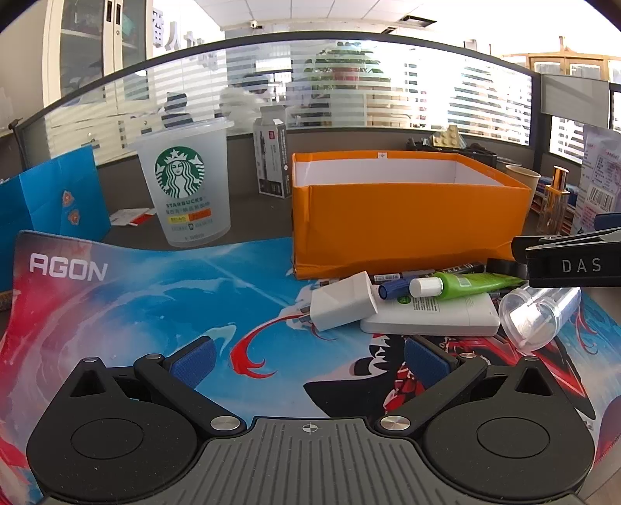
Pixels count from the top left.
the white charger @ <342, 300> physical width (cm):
5
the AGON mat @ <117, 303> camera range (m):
0.29
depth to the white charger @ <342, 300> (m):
0.23
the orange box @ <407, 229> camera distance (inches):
11
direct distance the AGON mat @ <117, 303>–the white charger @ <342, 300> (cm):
26
